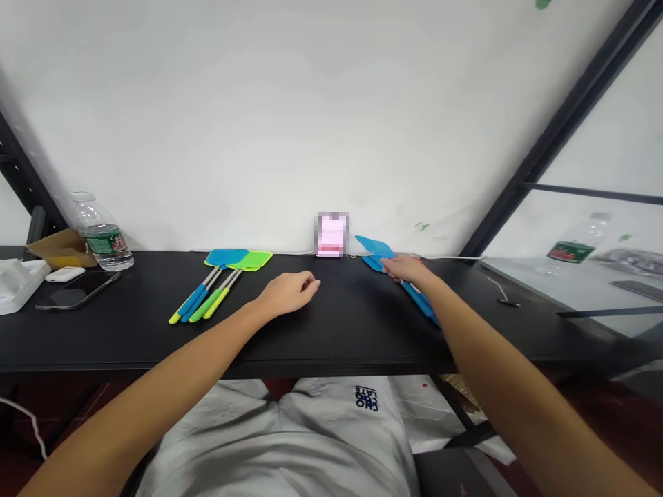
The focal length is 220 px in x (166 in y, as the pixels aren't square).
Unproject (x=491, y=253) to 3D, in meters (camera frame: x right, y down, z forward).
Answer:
(0.511, 0.020, 0.824)

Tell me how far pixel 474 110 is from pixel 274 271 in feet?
2.08

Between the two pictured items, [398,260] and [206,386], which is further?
[398,260]

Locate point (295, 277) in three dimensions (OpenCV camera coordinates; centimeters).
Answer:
(-6.4, 6.6, 37.3)

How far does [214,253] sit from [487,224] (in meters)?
0.77

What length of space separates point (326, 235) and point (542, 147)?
0.54 m

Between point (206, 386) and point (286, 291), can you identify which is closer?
point (206, 386)

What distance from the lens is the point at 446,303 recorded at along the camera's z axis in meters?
0.38

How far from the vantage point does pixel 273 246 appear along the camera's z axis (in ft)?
1.97

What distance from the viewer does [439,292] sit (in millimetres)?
392

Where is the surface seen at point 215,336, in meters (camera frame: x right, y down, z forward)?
(-0.146, 0.146, 0.255)

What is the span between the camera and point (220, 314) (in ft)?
1.19

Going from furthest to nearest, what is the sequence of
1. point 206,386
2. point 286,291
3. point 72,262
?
point 72,262
point 286,291
point 206,386

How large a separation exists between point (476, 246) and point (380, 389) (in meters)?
0.58

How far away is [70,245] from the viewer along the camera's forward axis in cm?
41.6

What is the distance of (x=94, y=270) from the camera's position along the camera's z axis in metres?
0.42

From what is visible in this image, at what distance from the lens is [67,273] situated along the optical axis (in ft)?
1.25

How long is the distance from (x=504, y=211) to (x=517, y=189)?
7.3 centimetres

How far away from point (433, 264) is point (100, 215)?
872 millimetres

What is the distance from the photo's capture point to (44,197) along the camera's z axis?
0.40 m

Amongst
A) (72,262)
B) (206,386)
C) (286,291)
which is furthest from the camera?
(72,262)

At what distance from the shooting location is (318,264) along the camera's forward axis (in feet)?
2.01
